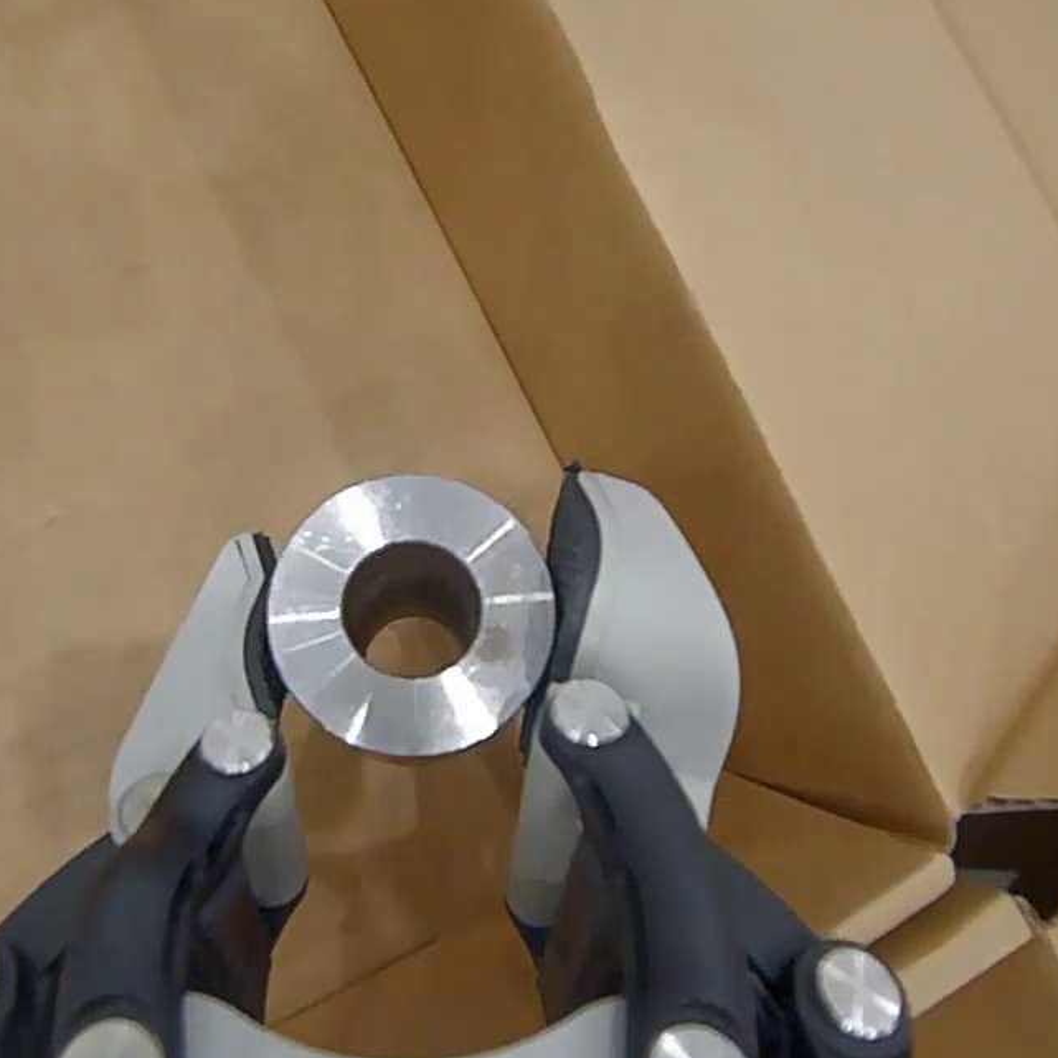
> I'm wondering whether the steel bushing is less wide than 2 centimetres.
nope
> What's the distance from my viewpoint to the steel bushing? A rough figure will do. Don't use digits.
eleven centimetres
